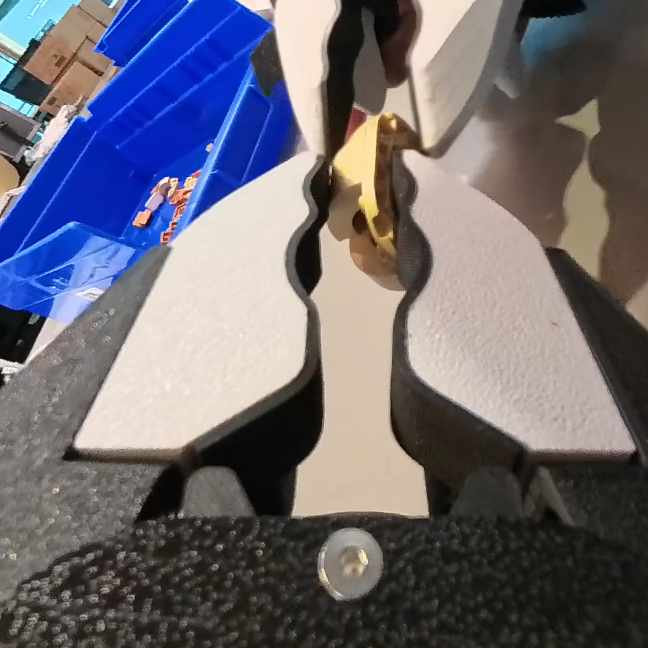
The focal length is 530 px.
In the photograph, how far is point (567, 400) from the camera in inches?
2.78

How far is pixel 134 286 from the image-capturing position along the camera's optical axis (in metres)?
0.09

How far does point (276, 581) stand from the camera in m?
0.06

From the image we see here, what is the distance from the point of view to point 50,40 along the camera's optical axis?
230.8cm

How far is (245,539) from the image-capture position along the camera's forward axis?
0.06 m

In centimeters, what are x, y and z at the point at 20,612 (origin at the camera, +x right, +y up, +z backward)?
(-2.6, -2.3, -5.5)

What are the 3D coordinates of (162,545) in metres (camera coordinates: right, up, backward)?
(-0.015, -0.019, -0.058)

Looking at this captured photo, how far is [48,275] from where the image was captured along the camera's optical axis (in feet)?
1.25

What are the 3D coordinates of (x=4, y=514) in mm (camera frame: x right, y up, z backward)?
(-33, -18, -65)

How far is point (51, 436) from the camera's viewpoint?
0.07 meters

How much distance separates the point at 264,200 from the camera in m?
0.10

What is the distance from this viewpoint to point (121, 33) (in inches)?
24.87
